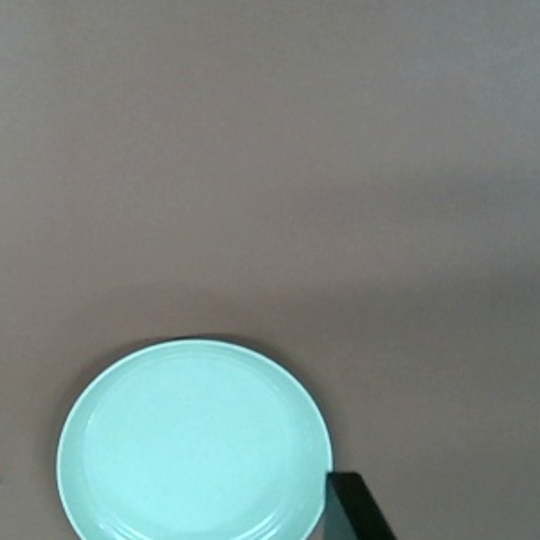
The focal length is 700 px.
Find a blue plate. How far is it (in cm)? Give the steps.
Position in the image: (193, 459)
Edge pixels: (58, 466), (330, 466)
Size in the image = 330 - 58 = 272 px
True size ≈ 19.6 cm
Depth = focal length × true size / size in the image = 700 × 19.6 / 272 = 50.4 cm
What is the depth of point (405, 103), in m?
0.47
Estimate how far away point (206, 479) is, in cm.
52.2
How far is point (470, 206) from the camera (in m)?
0.49
